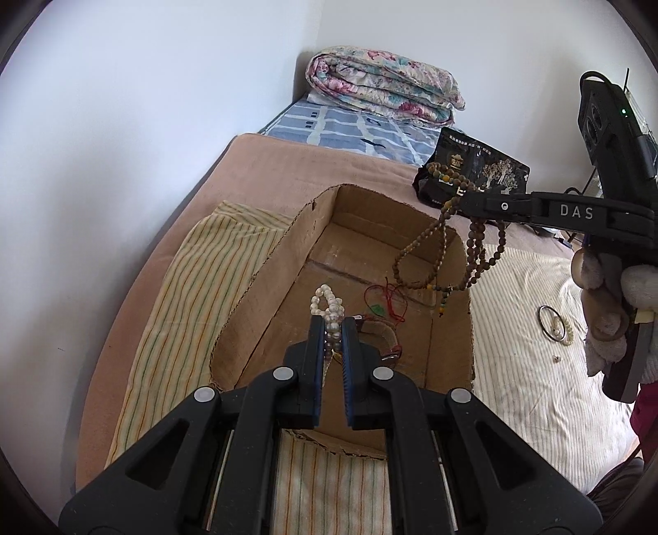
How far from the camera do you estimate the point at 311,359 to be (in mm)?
89

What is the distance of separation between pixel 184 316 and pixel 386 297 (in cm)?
20.6

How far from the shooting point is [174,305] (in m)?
0.212

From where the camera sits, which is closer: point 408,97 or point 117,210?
point 117,210

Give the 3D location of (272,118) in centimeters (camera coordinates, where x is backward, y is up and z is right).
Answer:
(-73.7, 47.1, -19.1)

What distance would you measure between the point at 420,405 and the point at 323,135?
2.348 ft

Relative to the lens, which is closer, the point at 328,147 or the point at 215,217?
the point at 215,217

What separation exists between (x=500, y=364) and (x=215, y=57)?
1.946 feet

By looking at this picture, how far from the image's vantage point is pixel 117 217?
7.85 inches

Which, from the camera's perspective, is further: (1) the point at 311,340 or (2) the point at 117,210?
(2) the point at 117,210

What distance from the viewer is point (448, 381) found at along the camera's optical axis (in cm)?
17.3

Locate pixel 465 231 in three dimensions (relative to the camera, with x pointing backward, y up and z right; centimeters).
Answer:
(-40.5, 5.0, 24.3)

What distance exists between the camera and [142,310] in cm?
20.1

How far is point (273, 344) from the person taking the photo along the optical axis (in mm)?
205

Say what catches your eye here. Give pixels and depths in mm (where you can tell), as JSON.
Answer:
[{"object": "black snack bag", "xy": [472, 173], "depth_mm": 401}, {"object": "folded floral quilt", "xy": [382, 88], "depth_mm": 916}, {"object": "pale bead bracelet", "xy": [554, 324]}, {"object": "green pendant", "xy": [378, 308], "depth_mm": 252}, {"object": "open cardboard box", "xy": [263, 296], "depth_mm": 197}, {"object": "white pearl strand", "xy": [326, 302]}]

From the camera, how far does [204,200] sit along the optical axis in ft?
1.094

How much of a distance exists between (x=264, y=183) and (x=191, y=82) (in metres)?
0.208

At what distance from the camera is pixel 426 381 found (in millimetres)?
202
